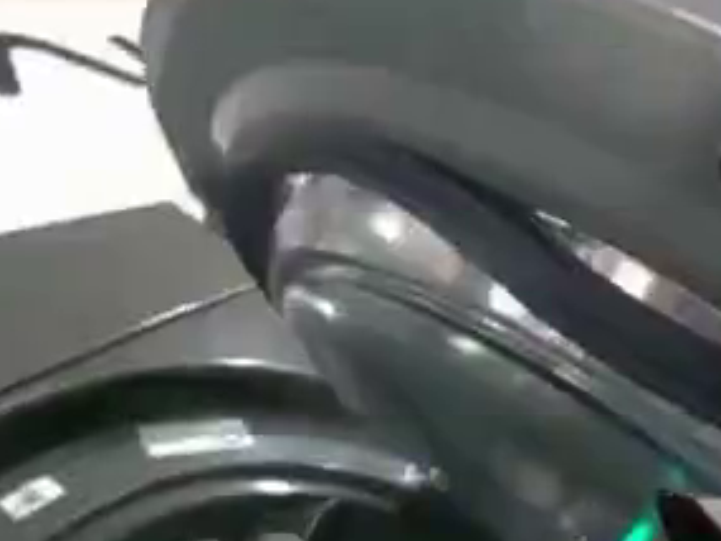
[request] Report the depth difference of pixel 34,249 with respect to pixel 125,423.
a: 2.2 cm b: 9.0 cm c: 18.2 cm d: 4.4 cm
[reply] b
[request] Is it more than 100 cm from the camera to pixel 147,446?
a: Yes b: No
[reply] b
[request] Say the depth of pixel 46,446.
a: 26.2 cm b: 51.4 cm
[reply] b
